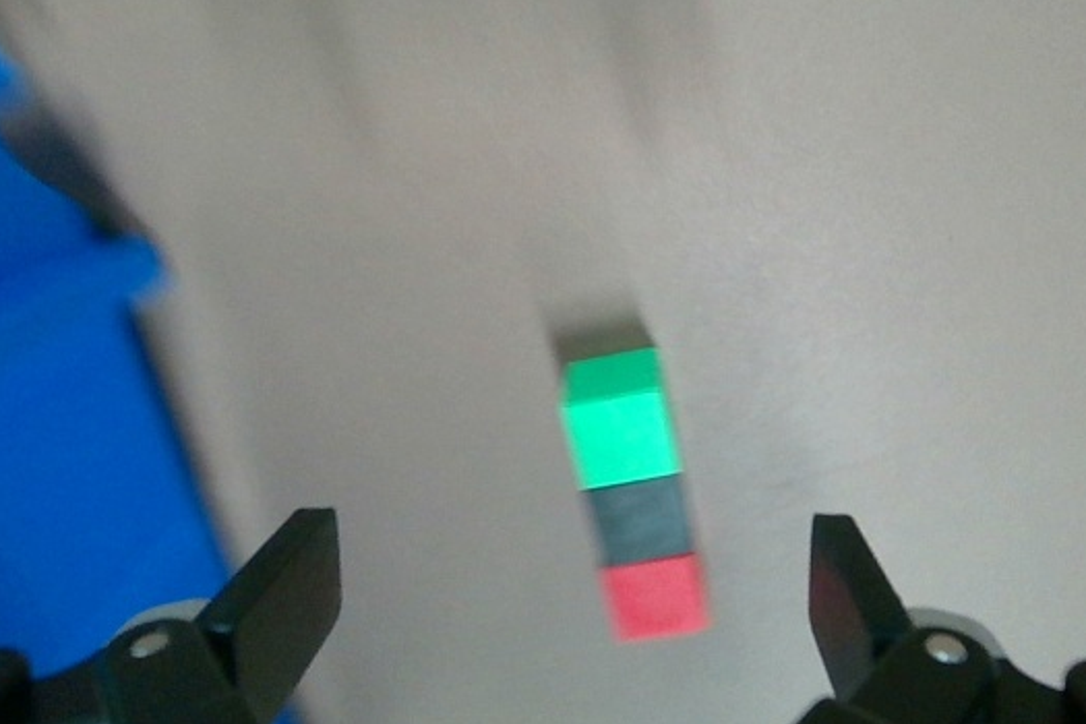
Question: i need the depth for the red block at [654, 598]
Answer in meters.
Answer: Depth: 0.297 m.

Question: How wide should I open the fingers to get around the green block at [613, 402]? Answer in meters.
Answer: Something like 0.035 m.

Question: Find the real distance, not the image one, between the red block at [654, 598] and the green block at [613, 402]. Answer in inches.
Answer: Looks like 3.3 in.

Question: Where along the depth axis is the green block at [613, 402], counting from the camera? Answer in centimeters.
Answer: It's roughly 26.9 cm from the lens.

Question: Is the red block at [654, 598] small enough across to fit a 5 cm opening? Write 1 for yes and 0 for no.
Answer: 1

